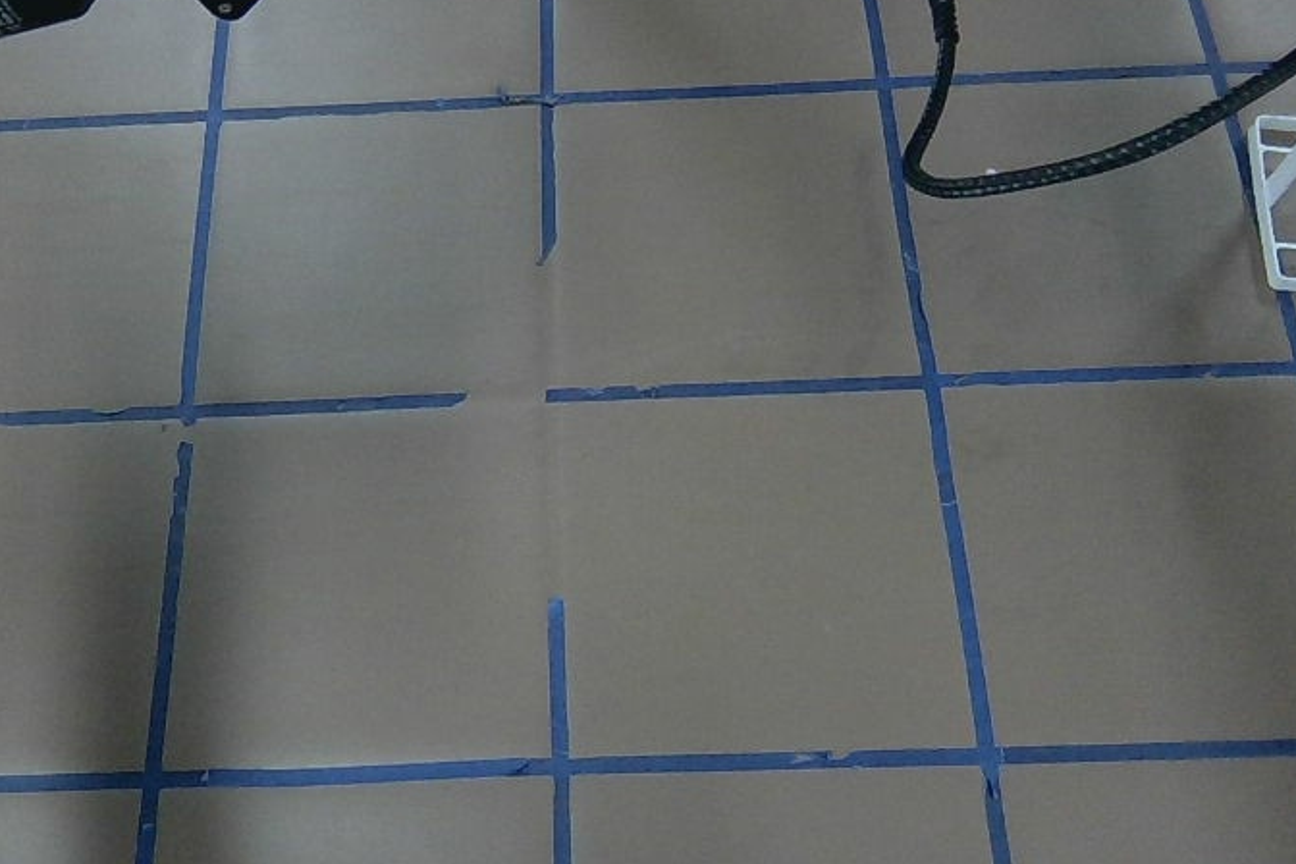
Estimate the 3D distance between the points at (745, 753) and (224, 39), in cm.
64.4
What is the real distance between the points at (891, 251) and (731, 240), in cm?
10.8
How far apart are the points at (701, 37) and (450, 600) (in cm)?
46.2
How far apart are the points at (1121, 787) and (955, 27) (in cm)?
53.7
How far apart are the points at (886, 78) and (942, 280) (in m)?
0.173
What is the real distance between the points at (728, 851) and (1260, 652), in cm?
33.7
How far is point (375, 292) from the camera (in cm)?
92.3
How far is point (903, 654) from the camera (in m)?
0.800
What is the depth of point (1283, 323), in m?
0.873
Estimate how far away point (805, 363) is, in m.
0.883
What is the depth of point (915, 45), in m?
0.985
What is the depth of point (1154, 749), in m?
0.771
